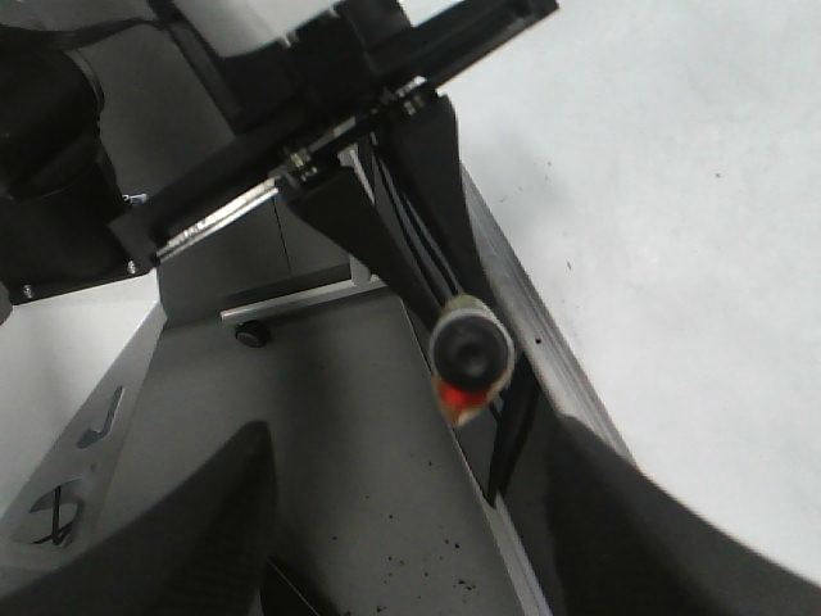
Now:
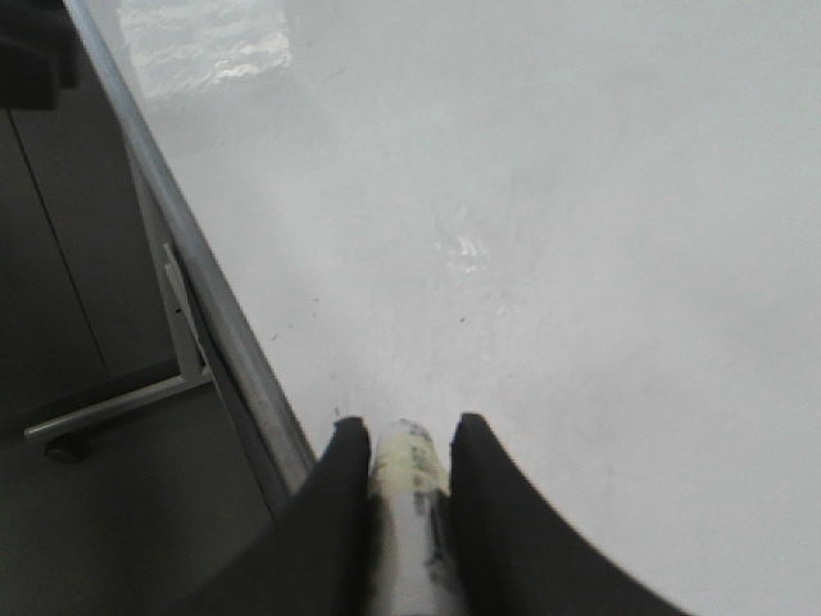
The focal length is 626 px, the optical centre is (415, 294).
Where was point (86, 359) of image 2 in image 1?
[275, 255]
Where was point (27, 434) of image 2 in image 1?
[222, 316]
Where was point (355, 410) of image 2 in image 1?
[590, 263]
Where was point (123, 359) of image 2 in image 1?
[306, 258]
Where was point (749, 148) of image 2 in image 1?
out of view
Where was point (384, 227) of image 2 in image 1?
[631, 88]
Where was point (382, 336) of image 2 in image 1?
[623, 195]
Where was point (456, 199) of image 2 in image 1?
[720, 54]
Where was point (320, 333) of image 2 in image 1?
[552, 193]
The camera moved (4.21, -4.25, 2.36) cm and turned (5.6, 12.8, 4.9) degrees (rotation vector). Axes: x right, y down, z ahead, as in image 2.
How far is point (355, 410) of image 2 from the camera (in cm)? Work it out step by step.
Match in image 1: (590, 263)
Lens distortion: small
With the camera's turn undone = (590, 263) rotated by (-5.6, -12.8, -4.9) degrees = (445, 316)
Disparity in y = 316 - 410 = -94 px
Pixels from centre = 316 - 294 = 22 px
Depth = (focal length * move down - pixels from centre * move ahead) / disparity = (626 * (-4.25) - 22 * 2.36) / (-94) = (-2660.5 - 51.92) / (-94) = -2712.42 / (-94) = 28.9 cm
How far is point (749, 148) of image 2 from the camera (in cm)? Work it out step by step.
Match in image 1: out of view, so can't triangulate
Depth ~ 22.2 cm
